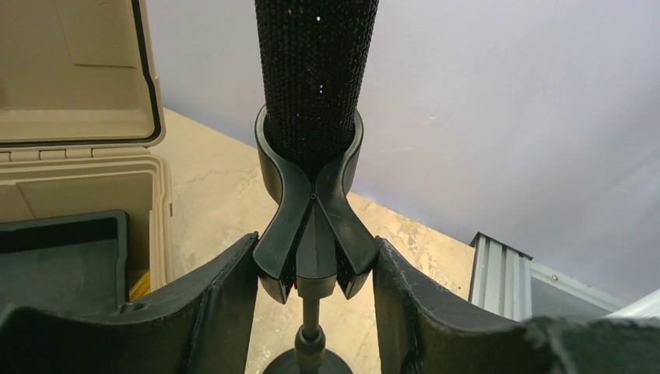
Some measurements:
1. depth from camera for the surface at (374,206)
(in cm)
Roughly 61.3 cm
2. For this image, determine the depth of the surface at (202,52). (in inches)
Roughly 25.0 in
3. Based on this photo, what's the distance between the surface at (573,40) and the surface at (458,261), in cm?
Roughly 34.5 cm
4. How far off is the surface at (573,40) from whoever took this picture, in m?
Roughly 0.398 m
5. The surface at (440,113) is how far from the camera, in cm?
Roughly 52.3 cm
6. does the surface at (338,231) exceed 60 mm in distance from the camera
Yes
